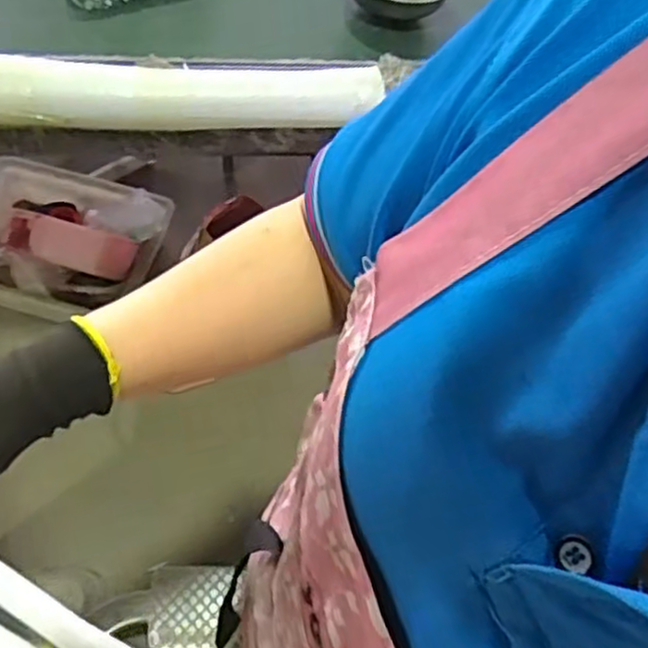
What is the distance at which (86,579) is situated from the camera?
1.333 m

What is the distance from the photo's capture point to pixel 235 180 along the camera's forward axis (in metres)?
1.973

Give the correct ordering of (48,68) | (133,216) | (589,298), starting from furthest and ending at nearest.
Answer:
(133,216)
(48,68)
(589,298)

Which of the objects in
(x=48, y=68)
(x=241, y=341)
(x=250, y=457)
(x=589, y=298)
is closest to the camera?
(x=589, y=298)

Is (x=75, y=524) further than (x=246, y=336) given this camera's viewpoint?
Yes

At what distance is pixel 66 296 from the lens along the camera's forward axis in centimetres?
157.1

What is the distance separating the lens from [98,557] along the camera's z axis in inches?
53.35

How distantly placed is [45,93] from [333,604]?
0.717 metres

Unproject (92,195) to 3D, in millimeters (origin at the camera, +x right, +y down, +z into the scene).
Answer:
(-601, -333, 1820)

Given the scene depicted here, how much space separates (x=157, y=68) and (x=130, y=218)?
2.934ft

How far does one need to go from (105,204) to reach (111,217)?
0.333 feet

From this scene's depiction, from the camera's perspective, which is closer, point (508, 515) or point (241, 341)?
point (508, 515)

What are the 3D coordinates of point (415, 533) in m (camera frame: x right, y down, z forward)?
(0.028, 0.064, 0.228)

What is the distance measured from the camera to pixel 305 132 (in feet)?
2.985

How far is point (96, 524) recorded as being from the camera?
1.360 m

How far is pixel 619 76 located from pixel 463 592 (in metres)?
0.163

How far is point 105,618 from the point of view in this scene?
113.1 cm

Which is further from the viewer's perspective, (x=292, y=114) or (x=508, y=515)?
(x=292, y=114)

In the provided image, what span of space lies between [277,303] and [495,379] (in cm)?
18.0

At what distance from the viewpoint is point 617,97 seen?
0.221 meters

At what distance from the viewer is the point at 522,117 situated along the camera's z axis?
24.3 centimetres

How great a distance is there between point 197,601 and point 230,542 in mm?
246

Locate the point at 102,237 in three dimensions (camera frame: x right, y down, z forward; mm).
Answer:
(-501, -196, 1593)
